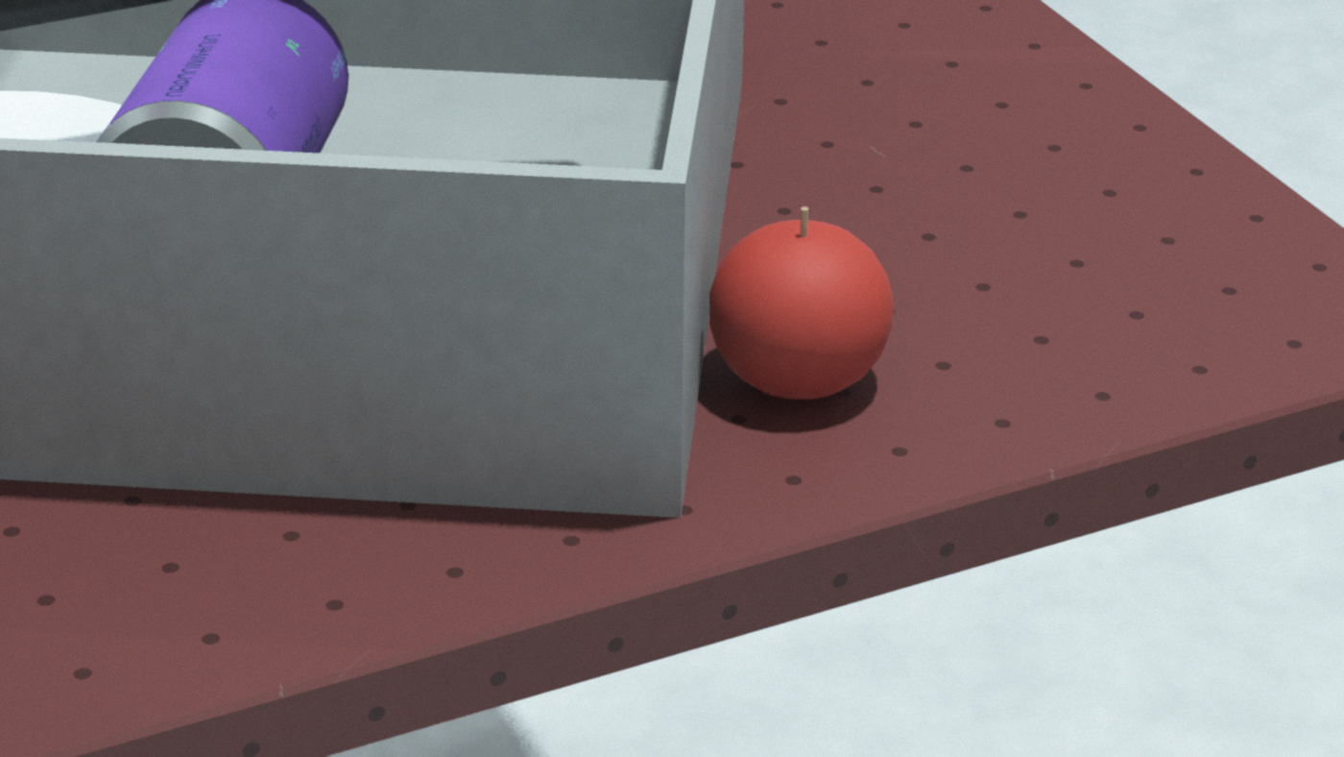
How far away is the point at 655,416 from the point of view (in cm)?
91.7

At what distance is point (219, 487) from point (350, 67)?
291 millimetres

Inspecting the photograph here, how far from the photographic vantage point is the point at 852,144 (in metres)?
1.146

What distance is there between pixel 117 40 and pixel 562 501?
0.362m

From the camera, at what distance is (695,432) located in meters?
0.978

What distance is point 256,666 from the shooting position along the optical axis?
872 mm

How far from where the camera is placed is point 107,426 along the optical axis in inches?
36.88

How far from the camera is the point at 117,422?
936mm

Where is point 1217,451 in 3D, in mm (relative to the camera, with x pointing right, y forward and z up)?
(181, 987, -24)

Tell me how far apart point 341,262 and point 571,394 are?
0.082 metres

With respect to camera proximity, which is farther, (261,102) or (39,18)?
(39,18)

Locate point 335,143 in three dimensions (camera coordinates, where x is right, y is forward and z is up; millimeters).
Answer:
(-128, 1136, 90)

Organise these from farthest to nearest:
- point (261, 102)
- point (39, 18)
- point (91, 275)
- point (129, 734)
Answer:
point (39, 18) > point (261, 102) > point (91, 275) > point (129, 734)

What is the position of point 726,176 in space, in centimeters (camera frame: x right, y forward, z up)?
(2.0, 110.4, 7.5)

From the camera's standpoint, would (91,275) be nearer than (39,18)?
Yes

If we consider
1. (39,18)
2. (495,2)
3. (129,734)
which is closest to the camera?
(129,734)

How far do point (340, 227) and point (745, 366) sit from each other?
0.508 ft

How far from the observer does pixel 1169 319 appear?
1.040 m

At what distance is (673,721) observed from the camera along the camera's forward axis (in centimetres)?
201.9

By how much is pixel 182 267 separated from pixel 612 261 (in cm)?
13.1

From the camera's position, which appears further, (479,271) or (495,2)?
(495,2)

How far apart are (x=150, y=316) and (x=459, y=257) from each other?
100mm

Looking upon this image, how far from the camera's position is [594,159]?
1127mm
